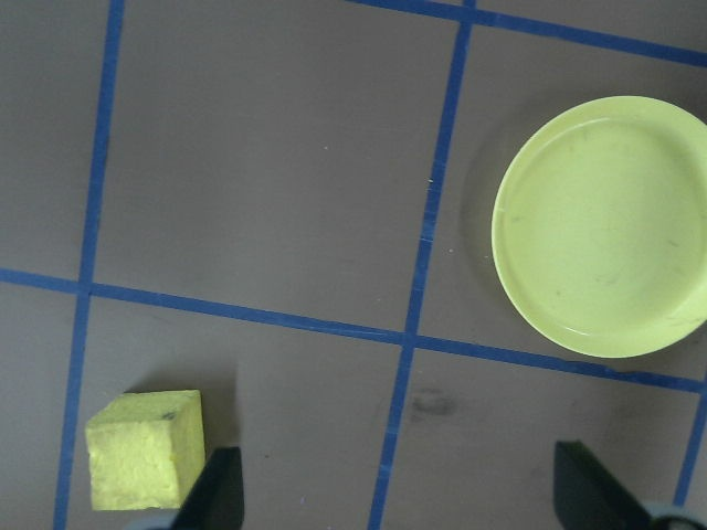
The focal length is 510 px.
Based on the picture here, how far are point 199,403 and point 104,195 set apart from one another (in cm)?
16.7

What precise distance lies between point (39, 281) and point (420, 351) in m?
0.29

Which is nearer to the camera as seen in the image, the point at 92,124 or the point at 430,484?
the point at 92,124

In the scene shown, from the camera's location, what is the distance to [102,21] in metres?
0.35

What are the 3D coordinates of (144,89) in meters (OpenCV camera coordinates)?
(-0.150, -0.123, 0.359)

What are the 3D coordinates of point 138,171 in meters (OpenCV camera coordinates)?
(-0.157, -0.066, 0.366)

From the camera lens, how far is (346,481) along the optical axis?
39.8 cm

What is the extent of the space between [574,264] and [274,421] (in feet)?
0.83

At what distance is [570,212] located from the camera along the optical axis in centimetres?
37.1

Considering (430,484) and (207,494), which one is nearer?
(207,494)

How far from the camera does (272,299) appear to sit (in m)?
0.38

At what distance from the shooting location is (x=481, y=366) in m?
0.39

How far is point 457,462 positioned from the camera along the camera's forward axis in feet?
1.30

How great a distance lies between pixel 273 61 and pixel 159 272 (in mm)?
172

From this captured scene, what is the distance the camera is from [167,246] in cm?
37.3

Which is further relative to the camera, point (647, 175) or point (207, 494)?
point (647, 175)

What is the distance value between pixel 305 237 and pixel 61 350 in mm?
202

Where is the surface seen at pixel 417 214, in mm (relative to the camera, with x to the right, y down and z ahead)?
(43, -36, 373)

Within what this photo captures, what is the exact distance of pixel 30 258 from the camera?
372 millimetres

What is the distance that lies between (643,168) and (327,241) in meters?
0.23

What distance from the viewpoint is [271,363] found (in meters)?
0.39
